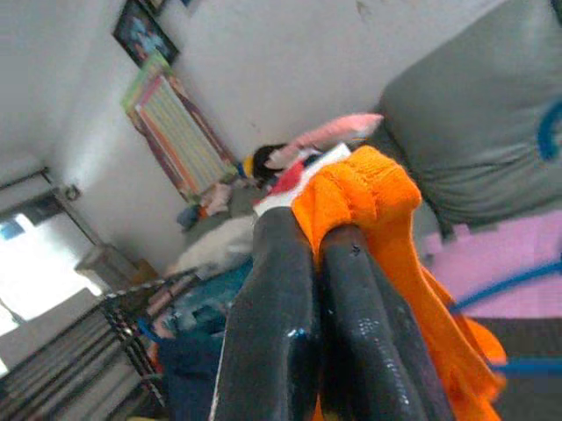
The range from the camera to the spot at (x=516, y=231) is 0.865 m.
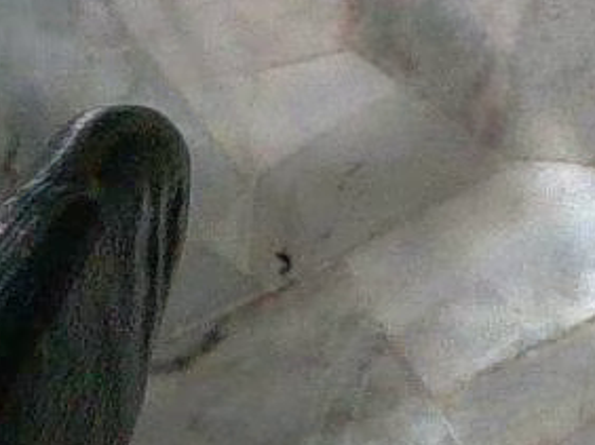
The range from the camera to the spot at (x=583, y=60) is 0.745 m.
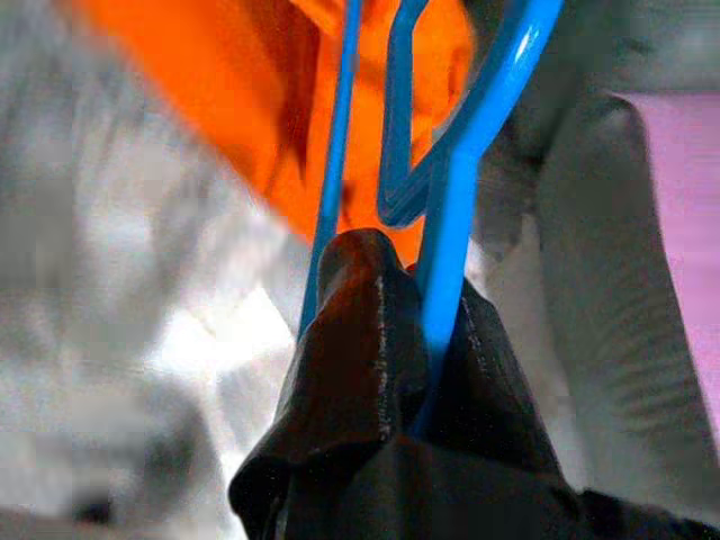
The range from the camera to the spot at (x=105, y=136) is 1.019 m.
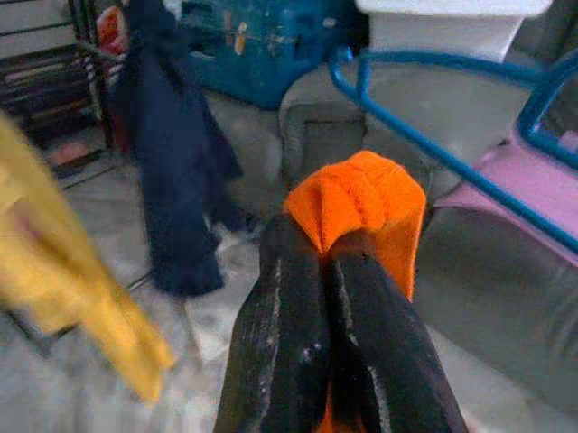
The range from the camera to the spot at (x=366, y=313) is 0.063 m.
